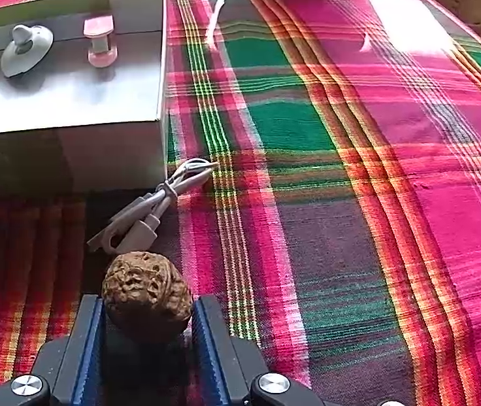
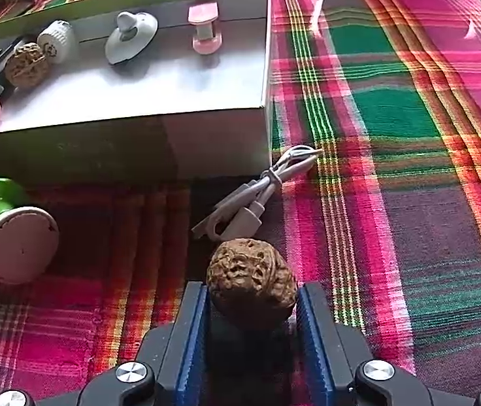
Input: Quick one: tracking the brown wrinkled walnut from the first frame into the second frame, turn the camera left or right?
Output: right
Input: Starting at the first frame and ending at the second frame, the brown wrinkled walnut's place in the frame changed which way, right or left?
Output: right
